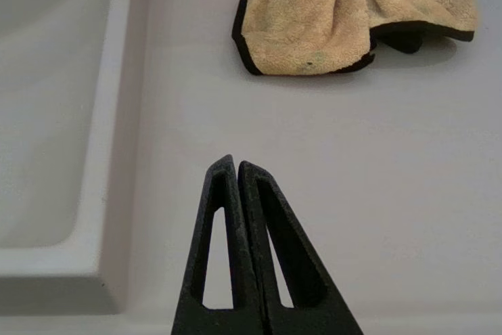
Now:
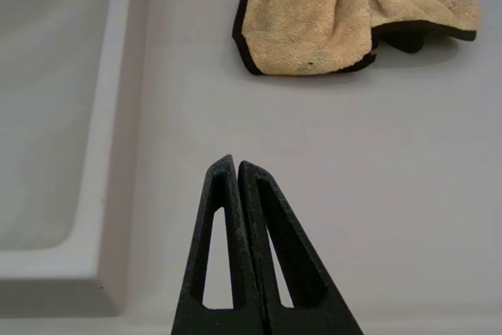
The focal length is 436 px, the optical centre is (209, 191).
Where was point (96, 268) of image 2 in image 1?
[97, 266]
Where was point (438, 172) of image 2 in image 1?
[436, 171]
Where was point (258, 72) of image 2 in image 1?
[258, 72]
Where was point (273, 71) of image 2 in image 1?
[273, 71]
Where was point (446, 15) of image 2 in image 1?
[444, 15]
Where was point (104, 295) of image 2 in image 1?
[105, 293]
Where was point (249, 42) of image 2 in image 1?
[248, 43]
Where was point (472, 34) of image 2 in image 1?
[470, 34]
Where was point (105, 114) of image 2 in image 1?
[106, 113]
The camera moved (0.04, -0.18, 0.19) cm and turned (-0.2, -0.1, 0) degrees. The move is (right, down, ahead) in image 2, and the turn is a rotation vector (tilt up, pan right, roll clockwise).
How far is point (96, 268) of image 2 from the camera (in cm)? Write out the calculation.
Same point in image 1: (97, 266)
Lens distortion: small
Without the rotation = (97, 266) rotated by (0.2, 0.1, 0) degrees = (98, 264)
Shift in y = 264 - 268 = -4 px, too small to triangulate
Depth ≈ 20.2 cm
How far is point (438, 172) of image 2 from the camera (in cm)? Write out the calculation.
Same point in image 1: (436, 171)
Lens distortion: small
Without the rotation = (436, 171) rotated by (0.2, 0.1, 0) degrees = (437, 169)
Shift in y = 169 - 172 = -3 px, too small to triangulate
Depth ≈ 28.3 cm
